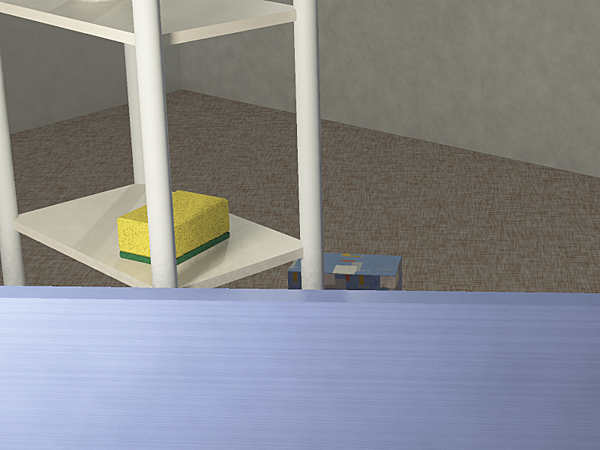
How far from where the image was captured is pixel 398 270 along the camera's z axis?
1540mm

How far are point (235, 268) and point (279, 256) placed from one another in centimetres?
4.8

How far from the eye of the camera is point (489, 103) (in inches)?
175.15

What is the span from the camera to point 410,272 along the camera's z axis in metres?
3.50

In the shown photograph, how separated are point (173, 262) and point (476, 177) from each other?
3268 millimetres

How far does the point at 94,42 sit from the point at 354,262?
12.334 feet

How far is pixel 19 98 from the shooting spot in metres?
4.92

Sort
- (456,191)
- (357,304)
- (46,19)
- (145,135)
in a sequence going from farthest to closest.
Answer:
(456,191) > (46,19) > (145,135) > (357,304)

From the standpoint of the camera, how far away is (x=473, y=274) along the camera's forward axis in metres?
3.48

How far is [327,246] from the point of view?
145.81 inches

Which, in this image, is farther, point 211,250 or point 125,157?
point 125,157

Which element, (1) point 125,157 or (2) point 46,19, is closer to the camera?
(2) point 46,19

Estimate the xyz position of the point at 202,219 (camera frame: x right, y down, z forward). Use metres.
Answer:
(-0.088, -0.005, 1.172)

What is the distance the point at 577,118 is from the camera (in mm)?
4224

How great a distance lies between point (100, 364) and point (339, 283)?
0.71m

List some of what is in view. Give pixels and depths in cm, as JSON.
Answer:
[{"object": "sponge", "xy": [190, 226], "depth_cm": 115.8}]

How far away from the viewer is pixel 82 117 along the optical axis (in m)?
5.13

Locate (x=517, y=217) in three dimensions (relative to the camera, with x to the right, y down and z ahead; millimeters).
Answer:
(650, -24, 3891)
